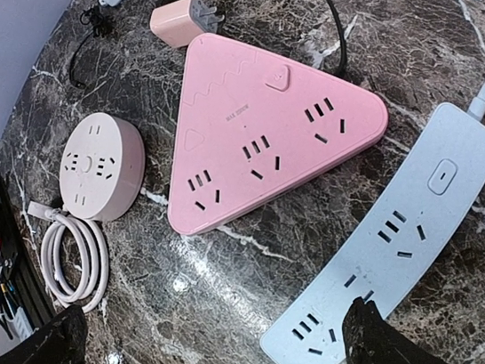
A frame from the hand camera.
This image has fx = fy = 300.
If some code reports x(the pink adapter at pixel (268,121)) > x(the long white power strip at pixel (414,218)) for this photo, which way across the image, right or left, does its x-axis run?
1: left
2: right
1
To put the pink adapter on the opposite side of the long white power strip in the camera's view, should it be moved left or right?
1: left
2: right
2
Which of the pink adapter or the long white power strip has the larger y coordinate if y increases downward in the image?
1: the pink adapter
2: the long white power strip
2
